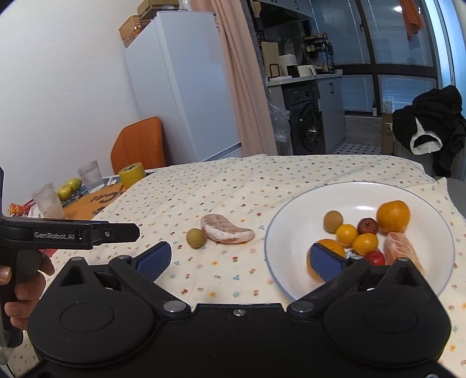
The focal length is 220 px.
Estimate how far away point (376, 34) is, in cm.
158.3
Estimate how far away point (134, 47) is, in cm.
99.2
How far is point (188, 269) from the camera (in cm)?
25.3
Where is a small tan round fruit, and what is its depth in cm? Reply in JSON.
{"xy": [196, 239], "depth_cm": 27.8}
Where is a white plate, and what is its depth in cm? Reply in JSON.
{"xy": [296, 226], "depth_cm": 24.9}
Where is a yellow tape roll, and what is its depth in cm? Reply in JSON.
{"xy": [130, 175], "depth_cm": 57.1}
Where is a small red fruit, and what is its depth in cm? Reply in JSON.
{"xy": [367, 225], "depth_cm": 21.0}
